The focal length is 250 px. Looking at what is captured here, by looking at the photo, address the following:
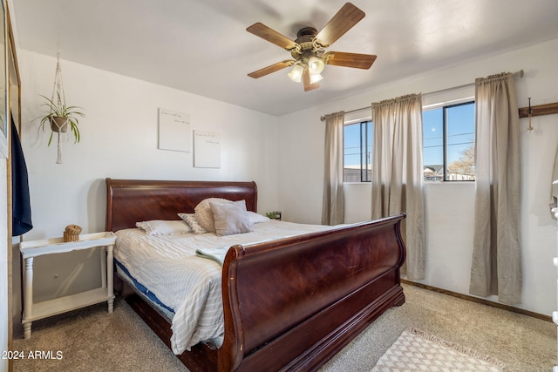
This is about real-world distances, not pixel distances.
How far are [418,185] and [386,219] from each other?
1.00 m

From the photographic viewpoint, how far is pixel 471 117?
2.84m

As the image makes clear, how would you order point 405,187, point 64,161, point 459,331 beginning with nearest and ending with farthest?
point 459,331 < point 64,161 < point 405,187

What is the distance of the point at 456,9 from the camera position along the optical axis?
74.0 inches

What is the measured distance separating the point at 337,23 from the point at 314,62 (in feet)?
1.39

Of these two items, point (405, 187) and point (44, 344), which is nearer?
point (44, 344)

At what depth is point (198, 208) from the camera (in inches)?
121

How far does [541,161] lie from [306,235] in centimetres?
251

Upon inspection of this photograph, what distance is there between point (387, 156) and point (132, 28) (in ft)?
10.1

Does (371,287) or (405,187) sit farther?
(405,187)

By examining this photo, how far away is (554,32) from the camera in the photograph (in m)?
2.21

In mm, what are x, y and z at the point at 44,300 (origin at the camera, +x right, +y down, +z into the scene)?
(-2355, 1158, 2502)

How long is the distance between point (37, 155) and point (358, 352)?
136 inches

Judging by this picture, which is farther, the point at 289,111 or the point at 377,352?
the point at 289,111

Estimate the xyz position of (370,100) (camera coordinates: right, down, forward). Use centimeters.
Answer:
(131, -121, 354)

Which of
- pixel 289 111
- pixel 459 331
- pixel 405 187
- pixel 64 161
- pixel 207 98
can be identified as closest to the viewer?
pixel 459 331

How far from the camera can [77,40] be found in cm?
228

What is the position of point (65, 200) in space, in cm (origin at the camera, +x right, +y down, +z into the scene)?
(-226, 16, 264)

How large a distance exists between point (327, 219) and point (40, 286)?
3506 mm

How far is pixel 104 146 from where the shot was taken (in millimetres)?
2891

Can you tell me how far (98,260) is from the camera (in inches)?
112

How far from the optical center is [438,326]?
2.21 m

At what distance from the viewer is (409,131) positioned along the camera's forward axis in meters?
3.08
